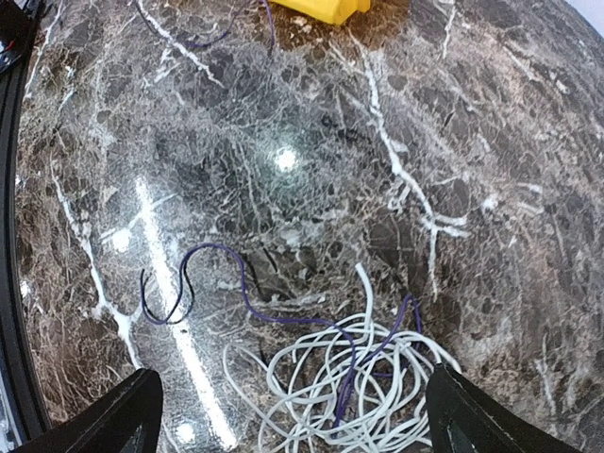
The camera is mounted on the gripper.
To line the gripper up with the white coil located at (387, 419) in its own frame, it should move 0.056 m right and 0.087 m down.
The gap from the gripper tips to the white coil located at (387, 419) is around 0.110 m.
